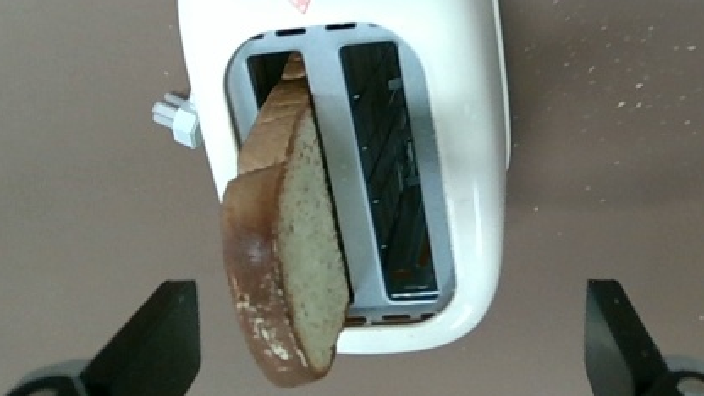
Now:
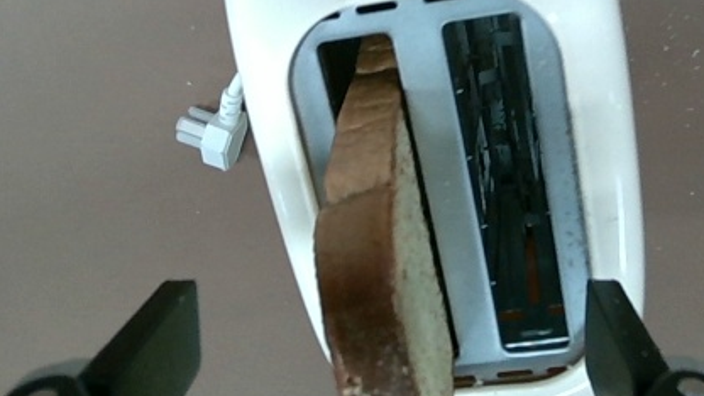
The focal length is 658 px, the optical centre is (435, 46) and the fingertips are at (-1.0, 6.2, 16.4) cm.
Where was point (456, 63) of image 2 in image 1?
[350, 76]
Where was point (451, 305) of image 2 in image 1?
[347, 261]
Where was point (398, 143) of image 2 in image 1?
[300, 134]
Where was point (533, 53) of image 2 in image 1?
[407, 72]
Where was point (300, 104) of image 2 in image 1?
[233, 100]
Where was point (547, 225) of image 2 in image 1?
[421, 204]
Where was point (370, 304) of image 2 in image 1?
[257, 244]
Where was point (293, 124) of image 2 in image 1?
[228, 116]
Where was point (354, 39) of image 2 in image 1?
[277, 54]
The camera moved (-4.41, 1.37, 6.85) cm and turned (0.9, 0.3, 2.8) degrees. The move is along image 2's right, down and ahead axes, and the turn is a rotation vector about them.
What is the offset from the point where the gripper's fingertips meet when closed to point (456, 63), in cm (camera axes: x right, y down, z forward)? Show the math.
In image 1: (350, 76)
Lens distortion: small
Corrected for the turn = (350, 76) rotated by (-0.9, -0.3, -2.8) degrees = (348, 91)
Parallax in x = 348 − 456 = -108 px
Pixels from centre = 348 − 435 = -87 px
Depth = (focal length × move right − pixels from centre × move ahead) ÷ parallax = (658 × (-4.41) − (-87) × 6.85) ÷ (-108) = (-2901.78 − (-595.95)) ÷ (-108) = -2305.83 ÷ (-108) = 21.4 cm
Right of the camera = (x − centre x) × depth ÷ focal length = (456 − 435) × 21.4 ÷ 658 = 0.7 cm
Down from the camera = (y − centre y) × depth ÷ focal length = (63 − 46) × 21.4 ÷ 658 = 0.6 cm
From the fingertips = (right, down, depth) − fingertips = (0.7, 0.6, 21.4) − (-1.0, 6.2, 16.4) = (1.7, -5.6, 5.0) cm
Would the fingertips close on that exact spot? no
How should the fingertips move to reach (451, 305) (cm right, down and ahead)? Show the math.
In image 1: (347, 261)
Lens distortion: small
Corrected for the turn = (347, 261) rotated by (-0.9, -0.3, -2.8) degrees = (354, 277)
Parallax in x = 354 − 451 = -97 px
Pixels from centre = 354 − 435 = -81 px
Depth = (focal length × move right − pixels from centre × move ahead) ÷ parallax = (658 × (-4.41) − (-81) × 6.85) ÷ (-97) = (-2901.78 − (-554.85)) ÷ (-97) = -2346.93 ÷ (-97) = 24.2 cm
Right of the camera = (x − centre x) × depth ÷ focal length = (451 − 435) × 24.2 ÷ 658 = 0.6 cm
Down from the camera = (y − centre y) × depth ÷ focal length = (305 − 46) × 24.2 ÷ 658 = 9.5 cm
From the fingertips = (right, down, depth) − fingertips = (0.6, 9.5, 24.2) − (-1.0, 6.2, 16.4) = (1.6, 3.3, 7.8) cm
Would the fingertips close on that exact spot? no
